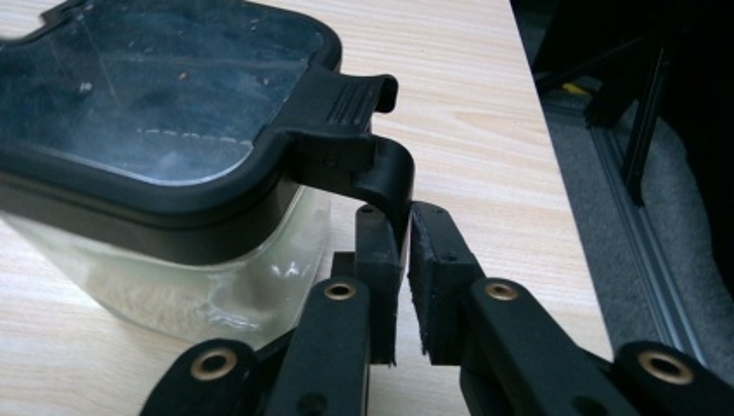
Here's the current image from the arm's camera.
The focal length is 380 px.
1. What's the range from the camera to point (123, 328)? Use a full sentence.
In this image, the depth of point (123, 328) is roughly 13.4 centimeters.
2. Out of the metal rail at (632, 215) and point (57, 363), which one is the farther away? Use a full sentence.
Comparing point (57, 363) and the metal rail at (632, 215), the more distant object is the metal rail at (632, 215).
